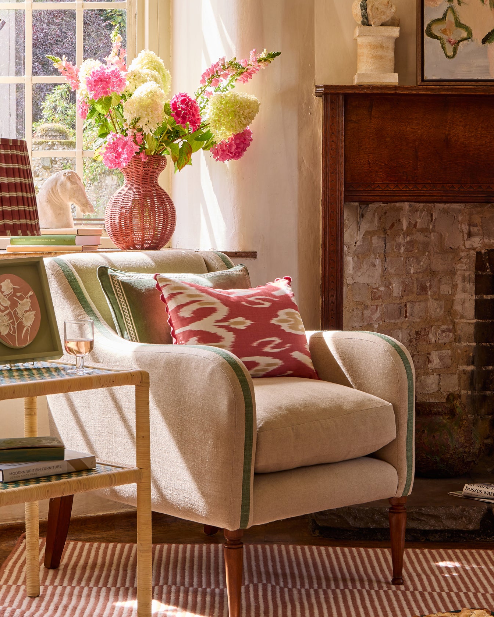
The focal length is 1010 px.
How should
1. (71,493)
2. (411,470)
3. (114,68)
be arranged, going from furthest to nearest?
1. (114,68)
2. (411,470)
3. (71,493)

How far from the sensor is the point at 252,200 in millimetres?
3543

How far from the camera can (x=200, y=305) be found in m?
2.74

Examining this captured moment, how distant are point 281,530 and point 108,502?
1.94 ft

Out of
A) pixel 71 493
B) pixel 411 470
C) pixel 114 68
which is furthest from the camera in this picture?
pixel 114 68

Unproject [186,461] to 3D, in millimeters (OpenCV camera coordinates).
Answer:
(-144, 366, 2411)

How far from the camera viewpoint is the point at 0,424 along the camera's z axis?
3.26m

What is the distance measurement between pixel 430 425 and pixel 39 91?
1.89m

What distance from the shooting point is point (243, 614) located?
249 centimetres

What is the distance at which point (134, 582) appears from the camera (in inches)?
107

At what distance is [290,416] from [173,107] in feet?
4.45

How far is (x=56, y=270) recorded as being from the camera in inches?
111

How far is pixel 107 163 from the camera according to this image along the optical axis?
338cm

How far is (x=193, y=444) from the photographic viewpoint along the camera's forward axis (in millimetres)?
2390

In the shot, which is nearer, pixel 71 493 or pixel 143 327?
pixel 71 493

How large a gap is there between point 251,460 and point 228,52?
1.77 m

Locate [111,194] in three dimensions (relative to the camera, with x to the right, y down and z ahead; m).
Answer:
(-0.52, -0.44, 3.84)

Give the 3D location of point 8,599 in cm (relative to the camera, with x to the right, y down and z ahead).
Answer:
(-61, 74, 256)

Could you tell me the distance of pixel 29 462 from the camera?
7.28 feet

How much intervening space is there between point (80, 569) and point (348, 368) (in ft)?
3.09

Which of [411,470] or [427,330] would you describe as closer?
[411,470]

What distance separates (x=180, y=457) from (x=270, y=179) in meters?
1.38

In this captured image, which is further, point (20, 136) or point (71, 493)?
point (20, 136)
